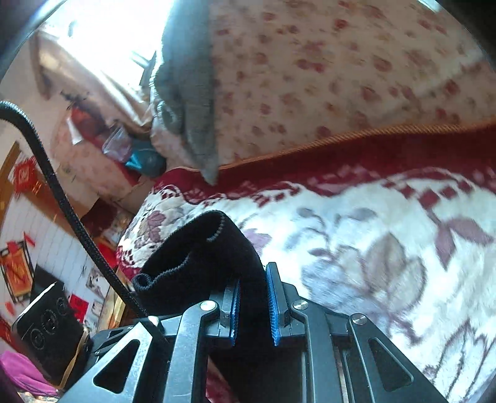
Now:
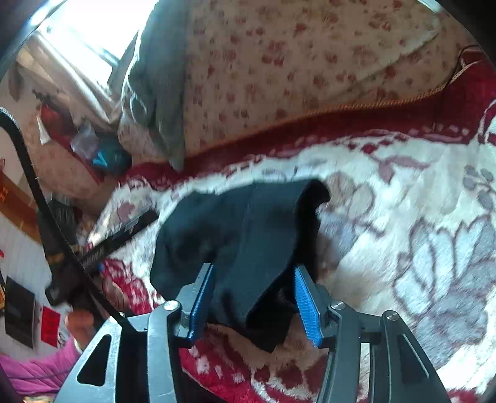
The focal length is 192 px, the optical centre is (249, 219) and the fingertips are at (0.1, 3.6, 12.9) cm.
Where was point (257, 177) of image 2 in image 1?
[292, 215]
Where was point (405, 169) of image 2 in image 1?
[466, 244]
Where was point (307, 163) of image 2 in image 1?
[351, 207]
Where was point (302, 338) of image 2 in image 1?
out of view
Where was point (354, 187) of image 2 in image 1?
[403, 260]
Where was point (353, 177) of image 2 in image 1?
[404, 244]
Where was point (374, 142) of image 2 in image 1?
[434, 189]
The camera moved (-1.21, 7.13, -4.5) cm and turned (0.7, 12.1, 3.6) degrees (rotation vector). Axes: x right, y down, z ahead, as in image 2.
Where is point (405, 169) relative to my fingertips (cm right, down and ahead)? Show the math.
Match in image 1: (466, 244)
Lens distortion: too large to triangulate
Depth by eye ≈ 16.7 cm
Right of the camera ≈ 18.6 cm
Down from the camera ≈ -6.0 cm
From the fingertips = (right, down, depth) - fingertips = (18.6, -6.0, 16.7) - (0.1, 3.6, 12.9) = (18.5, -9.6, 3.8) cm
Would closing now pinch that exact spot? no
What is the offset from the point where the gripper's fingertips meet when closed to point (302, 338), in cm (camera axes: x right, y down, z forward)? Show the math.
Match in image 1: out of view, so can't triangulate
Depth by eye ≈ 14.4 cm
Right of the camera ≈ 4.7 cm
Down from the camera ≈ 10.7 cm
From the fingertips = (right, down, depth) - fingertips = (4.7, 10.7, 14.4) - (0.1, 3.6, 12.9) = (4.6, 7.1, 1.5) cm
Would closing now pinch that exact spot? no
